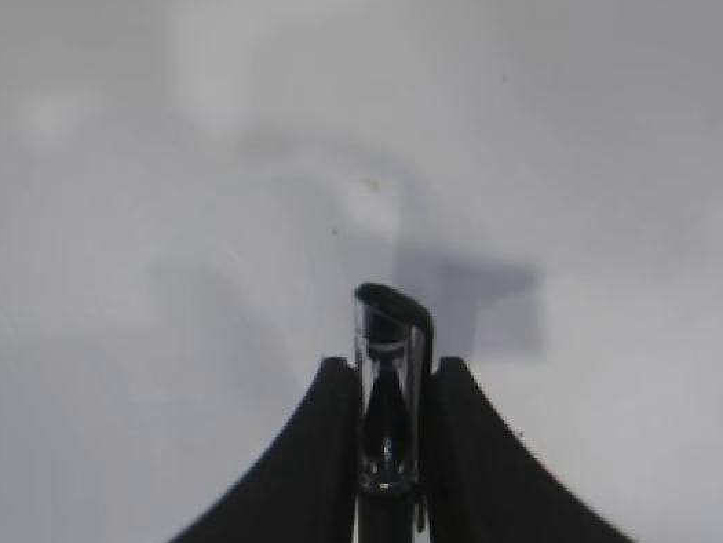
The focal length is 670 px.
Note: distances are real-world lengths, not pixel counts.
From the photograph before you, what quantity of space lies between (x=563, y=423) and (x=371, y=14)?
100mm

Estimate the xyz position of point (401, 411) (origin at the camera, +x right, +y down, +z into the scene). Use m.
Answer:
(0.006, 0.022, 0.106)

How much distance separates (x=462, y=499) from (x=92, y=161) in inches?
4.46

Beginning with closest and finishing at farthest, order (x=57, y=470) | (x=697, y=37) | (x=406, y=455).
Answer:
(x=406, y=455) < (x=697, y=37) < (x=57, y=470)

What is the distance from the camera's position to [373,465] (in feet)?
0.348

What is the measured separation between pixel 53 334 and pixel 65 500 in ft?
0.126

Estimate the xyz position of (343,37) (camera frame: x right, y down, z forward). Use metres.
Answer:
(-0.004, -0.051, 0.145)

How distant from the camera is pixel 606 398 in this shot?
152 millimetres

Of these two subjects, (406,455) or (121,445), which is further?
(121,445)

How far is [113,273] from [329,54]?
0.224 ft

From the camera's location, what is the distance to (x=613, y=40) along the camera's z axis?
0.141m

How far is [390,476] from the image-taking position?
106mm

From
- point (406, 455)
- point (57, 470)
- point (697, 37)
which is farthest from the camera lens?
point (57, 470)

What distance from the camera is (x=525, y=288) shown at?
0.492 feet

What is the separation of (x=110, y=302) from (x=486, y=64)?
0.098m

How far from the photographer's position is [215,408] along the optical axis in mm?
157

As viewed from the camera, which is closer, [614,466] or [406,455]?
[406,455]

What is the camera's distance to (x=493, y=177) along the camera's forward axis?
0.482 ft

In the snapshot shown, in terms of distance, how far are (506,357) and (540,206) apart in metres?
0.035

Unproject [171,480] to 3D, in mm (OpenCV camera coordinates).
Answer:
(-43, 47, 160)

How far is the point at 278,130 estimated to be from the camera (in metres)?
0.148

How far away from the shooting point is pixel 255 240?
0.498 feet
